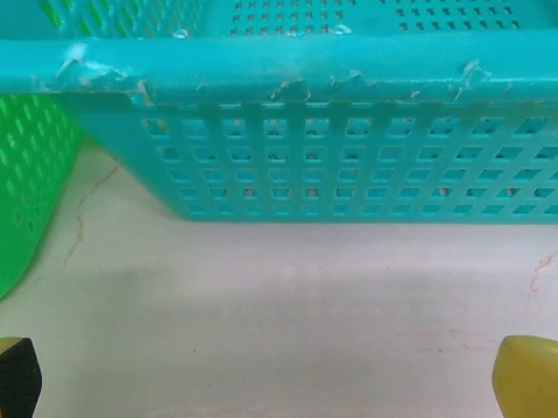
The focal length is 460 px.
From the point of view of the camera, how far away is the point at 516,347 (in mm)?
90

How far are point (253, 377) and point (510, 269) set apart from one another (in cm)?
10.2

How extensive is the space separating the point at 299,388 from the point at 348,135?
3.37 inches

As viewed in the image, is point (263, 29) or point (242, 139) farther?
point (263, 29)

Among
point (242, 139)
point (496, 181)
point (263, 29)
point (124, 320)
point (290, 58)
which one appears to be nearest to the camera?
point (290, 58)

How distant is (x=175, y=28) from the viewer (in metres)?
0.224

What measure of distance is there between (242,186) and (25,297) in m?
0.101

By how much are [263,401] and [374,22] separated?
215mm

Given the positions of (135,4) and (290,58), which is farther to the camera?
(135,4)

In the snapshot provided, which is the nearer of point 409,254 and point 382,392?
point 382,392

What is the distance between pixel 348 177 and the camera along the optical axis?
14.4cm

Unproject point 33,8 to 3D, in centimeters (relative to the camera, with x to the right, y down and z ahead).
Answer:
(-6.9, -5.6, 12.2)

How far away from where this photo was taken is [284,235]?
186 millimetres

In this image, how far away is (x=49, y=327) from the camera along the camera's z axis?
0.169 meters

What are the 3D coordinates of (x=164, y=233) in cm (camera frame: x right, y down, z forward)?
(-4.8, 1.0, 19.1)

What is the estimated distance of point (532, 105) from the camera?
10.4 cm

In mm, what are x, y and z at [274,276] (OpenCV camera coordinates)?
(-2, 26, 177)

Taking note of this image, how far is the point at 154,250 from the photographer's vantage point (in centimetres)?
18.6

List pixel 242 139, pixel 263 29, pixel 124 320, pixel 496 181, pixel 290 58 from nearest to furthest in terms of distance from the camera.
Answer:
pixel 290 58 < pixel 242 139 < pixel 496 181 < pixel 124 320 < pixel 263 29

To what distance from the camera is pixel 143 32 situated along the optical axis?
0.618ft

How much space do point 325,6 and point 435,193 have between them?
170mm

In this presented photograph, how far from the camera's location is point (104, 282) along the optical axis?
7.06 inches

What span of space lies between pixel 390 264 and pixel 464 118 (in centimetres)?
8.0
